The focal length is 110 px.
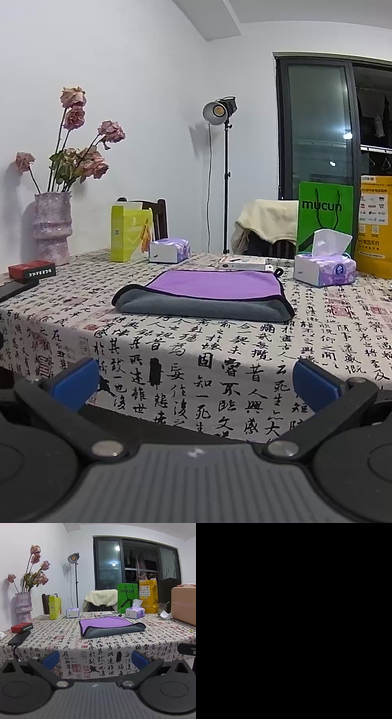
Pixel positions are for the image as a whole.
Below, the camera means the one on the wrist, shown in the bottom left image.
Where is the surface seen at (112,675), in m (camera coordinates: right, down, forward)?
(0.055, 0.200, 0.376)

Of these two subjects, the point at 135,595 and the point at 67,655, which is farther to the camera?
the point at 135,595

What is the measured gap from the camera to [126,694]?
0.157 ft

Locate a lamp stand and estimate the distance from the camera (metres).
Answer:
[76,581], 2.119 metres

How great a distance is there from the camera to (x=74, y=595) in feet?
7.13

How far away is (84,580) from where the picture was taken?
7.495 feet

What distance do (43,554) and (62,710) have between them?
5.021ft

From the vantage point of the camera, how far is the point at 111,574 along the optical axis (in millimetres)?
2445

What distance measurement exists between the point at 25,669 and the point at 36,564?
127.3 cm

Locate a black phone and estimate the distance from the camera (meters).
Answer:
(19,638), 0.418 meters

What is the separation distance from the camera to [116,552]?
229.2 centimetres

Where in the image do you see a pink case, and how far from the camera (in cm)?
(190,607), 51.6 cm

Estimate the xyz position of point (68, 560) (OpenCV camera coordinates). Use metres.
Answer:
(-0.544, -1.143, 1.857)

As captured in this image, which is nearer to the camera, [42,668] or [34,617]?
[42,668]

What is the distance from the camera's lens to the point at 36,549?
546mm

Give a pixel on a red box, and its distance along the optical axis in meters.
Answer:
[21,627], 0.520 meters

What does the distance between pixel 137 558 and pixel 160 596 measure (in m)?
3.01

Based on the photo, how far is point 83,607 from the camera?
187.7cm

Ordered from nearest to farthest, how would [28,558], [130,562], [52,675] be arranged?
1. [52,675]
2. [28,558]
3. [130,562]

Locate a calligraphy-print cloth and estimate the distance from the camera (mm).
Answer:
(96,651), 363 mm

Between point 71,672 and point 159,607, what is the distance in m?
0.78

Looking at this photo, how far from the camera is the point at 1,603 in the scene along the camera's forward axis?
538 millimetres
